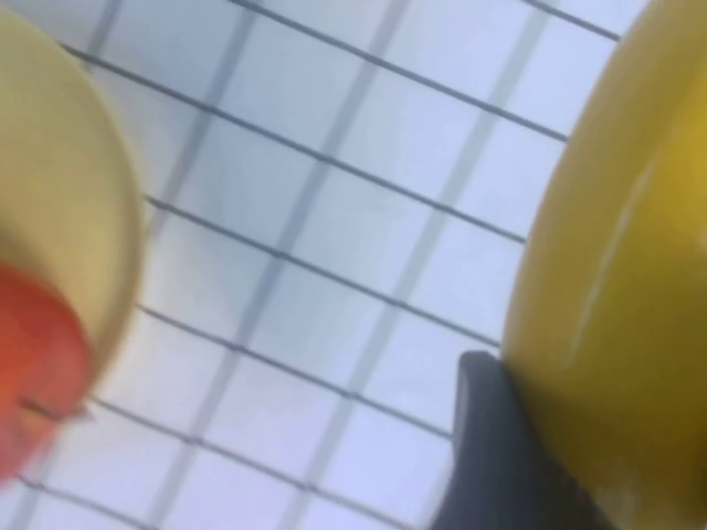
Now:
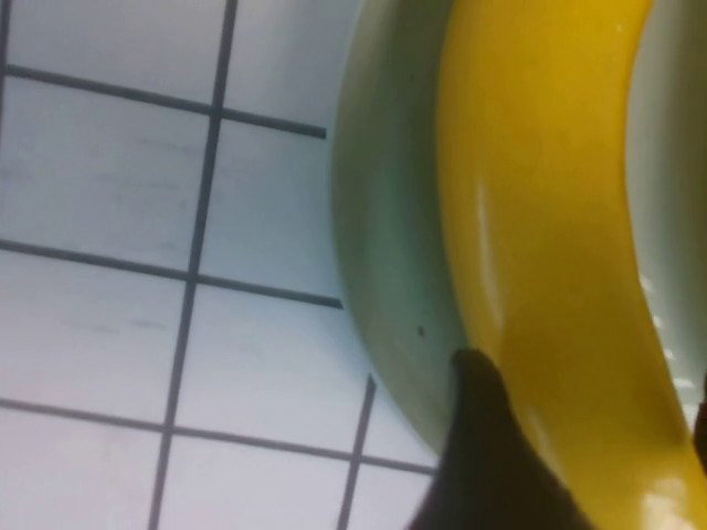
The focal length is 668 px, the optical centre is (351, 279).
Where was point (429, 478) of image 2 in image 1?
out of view
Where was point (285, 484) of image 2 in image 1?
out of view
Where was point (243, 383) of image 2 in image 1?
out of view
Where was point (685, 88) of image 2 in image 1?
out of view
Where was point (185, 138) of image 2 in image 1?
out of view
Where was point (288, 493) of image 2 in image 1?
out of view
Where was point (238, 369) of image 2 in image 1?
out of view
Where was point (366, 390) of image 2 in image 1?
out of view
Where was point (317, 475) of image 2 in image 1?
out of view
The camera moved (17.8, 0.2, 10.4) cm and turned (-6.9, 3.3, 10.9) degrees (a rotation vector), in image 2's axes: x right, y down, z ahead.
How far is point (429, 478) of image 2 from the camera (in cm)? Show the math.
Same point in image 1: out of view, so can't triangulate
Estimated depth: about 18.1 cm
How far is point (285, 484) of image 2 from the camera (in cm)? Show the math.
Same point in image 1: out of view, so can't triangulate
Estimated depth: about 18.0 cm
